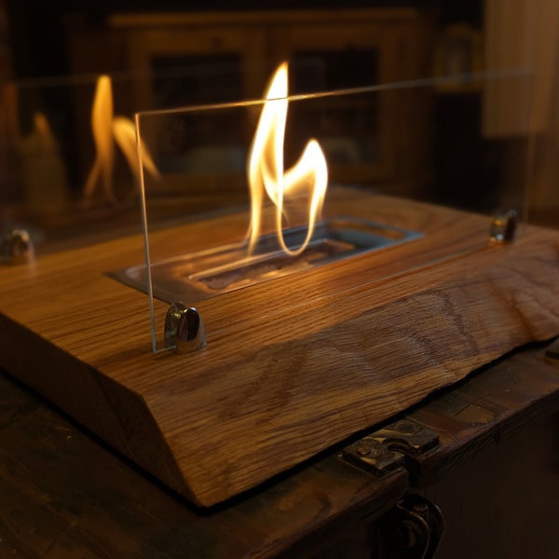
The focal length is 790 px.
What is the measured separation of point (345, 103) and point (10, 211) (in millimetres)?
946

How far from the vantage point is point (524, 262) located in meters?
0.93

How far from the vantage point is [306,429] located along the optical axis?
0.65 meters

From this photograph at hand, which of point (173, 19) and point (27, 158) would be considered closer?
point (27, 158)

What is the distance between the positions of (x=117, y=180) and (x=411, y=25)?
143cm

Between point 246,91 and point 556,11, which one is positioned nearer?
point 246,91

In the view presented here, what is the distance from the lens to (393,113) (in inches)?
50.3

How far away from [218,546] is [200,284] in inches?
13.3

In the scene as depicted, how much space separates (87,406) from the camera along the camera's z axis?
70cm

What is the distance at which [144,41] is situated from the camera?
240 cm

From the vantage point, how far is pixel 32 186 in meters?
1.74

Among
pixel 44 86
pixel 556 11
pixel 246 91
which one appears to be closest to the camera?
pixel 44 86

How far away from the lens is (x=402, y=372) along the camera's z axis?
0.73 metres

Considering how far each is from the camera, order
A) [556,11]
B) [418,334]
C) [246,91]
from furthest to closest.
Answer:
1. [556,11]
2. [246,91]
3. [418,334]

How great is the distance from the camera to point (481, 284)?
33.8 inches

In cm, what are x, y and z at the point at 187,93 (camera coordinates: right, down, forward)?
(-20, -40, 170)

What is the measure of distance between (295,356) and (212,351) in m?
0.07

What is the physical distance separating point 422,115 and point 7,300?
2.94 feet

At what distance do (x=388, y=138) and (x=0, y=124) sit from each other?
0.73 metres

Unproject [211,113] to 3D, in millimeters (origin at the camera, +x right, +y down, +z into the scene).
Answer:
(-108, -266, 1265)

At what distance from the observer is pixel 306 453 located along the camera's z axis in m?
0.64

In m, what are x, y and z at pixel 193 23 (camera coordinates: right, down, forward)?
(-0.26, -0.78, 2.41)

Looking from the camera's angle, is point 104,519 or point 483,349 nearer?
point 104,519
